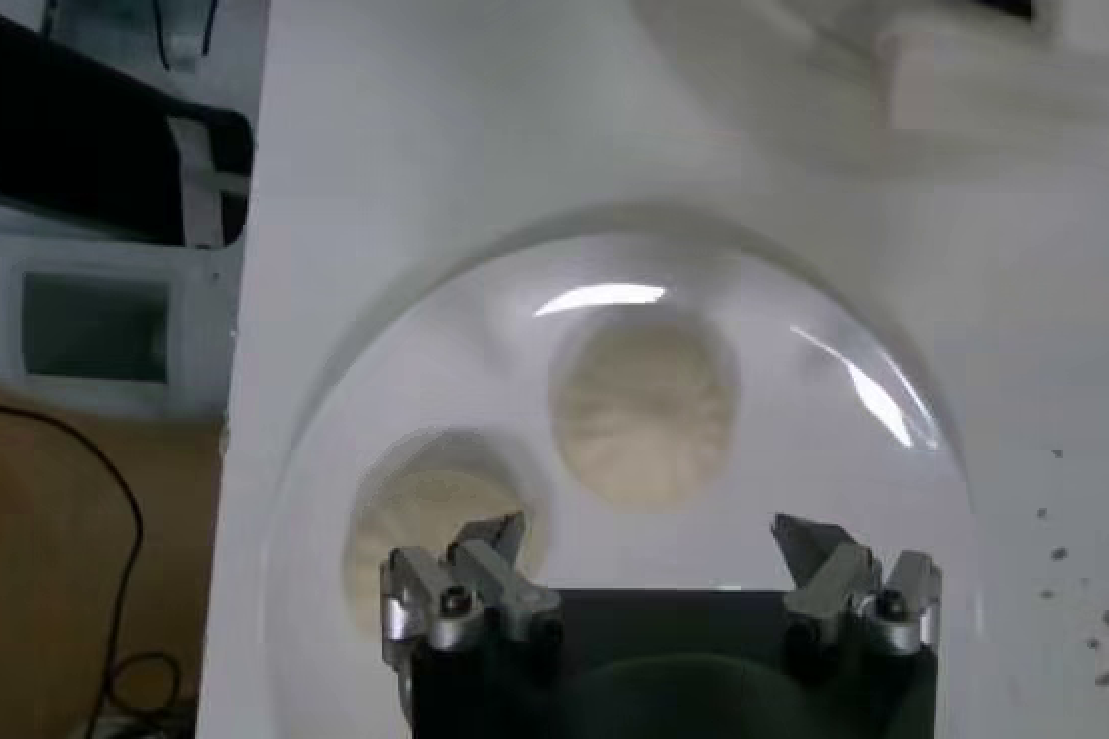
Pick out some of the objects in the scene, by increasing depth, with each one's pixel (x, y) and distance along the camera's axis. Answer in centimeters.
1. round beige bun: [426, 511]; 26.6 cm
2. round beige bun: [643, 414]; 27.9 cm
3. white plate: [830, 428]; 31.2 cm

